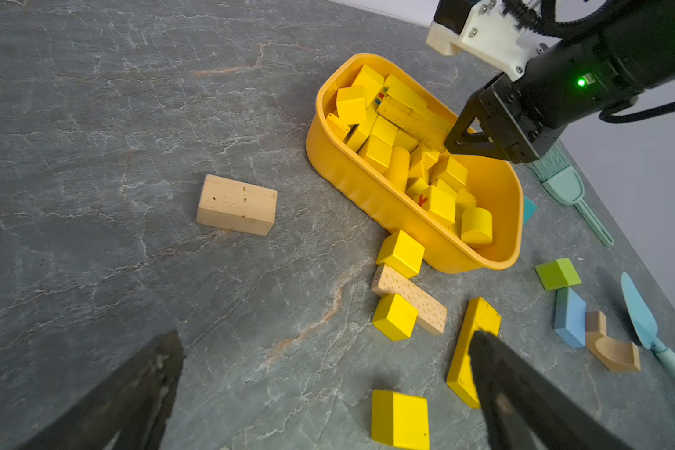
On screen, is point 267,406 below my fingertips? yes
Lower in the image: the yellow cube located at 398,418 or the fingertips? the yellow cube located at 398,418
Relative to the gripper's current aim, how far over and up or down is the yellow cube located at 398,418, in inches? right: 2 inches / down: 6 inches
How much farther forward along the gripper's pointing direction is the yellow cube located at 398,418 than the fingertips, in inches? around 2 inches
